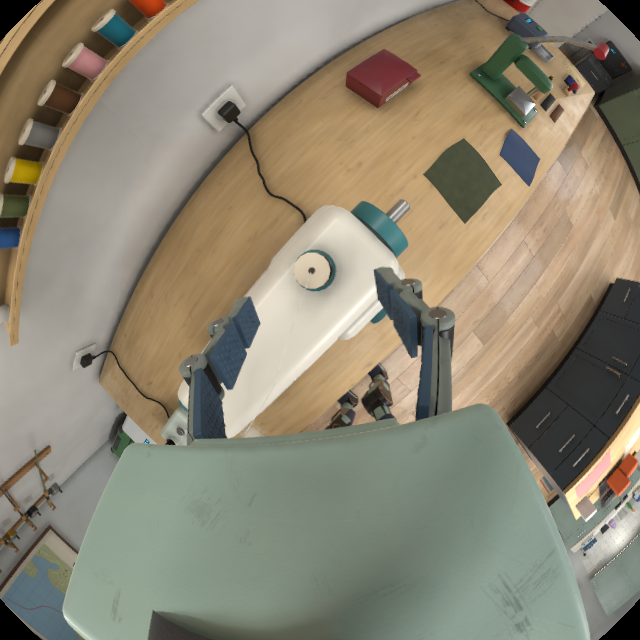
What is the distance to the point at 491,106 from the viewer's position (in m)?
0.398

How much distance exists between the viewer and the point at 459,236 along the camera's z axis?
499mm

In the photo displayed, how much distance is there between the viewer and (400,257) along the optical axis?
522 mm

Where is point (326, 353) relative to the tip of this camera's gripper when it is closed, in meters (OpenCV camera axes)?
(0.019, 0.085, 0.413)

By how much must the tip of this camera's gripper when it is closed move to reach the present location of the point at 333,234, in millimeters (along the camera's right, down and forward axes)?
(17, -76, 75)

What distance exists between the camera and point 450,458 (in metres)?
0.035

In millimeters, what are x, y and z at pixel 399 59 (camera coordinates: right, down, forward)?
(183, -599, 347)

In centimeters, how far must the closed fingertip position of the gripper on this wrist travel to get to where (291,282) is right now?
9.7

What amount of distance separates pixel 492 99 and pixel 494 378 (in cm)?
158.9

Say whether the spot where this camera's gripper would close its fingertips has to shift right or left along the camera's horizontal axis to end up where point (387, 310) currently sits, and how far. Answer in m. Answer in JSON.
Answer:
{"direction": "right", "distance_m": 0.046}

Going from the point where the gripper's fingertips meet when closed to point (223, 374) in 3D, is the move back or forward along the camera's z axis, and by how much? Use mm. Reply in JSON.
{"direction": "back", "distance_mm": 45}

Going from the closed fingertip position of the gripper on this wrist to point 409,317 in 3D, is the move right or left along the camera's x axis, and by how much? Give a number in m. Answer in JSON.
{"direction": "right", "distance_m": 0.044}

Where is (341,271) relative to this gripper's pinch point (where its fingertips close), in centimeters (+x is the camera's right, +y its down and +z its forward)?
(2.6, -4.0, 8.3)

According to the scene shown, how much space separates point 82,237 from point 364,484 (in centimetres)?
54.7

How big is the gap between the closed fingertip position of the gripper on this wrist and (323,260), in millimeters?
52

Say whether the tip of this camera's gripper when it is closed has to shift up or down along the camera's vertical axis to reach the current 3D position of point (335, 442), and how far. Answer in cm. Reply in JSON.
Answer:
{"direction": "down", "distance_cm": 3.2}

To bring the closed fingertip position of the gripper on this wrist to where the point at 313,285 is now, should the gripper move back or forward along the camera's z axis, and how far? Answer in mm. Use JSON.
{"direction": "forward", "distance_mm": 38}

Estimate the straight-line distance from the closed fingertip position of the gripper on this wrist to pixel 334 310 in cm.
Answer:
9.5

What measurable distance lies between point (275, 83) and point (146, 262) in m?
0.557

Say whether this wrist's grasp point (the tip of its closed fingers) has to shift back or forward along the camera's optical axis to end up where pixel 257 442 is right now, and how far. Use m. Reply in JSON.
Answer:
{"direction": "back", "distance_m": 0.116}
